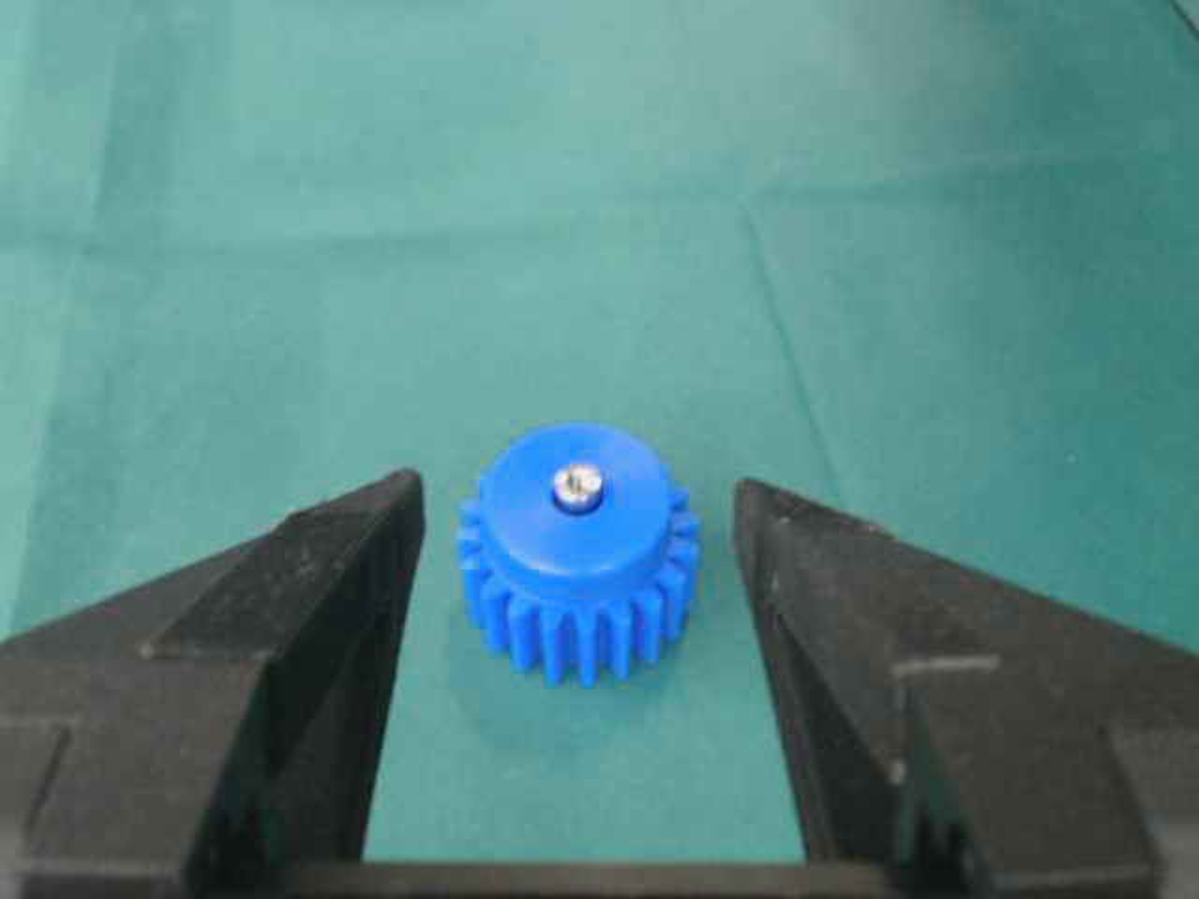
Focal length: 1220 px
the gear at (577,549) width (real) - 6cm
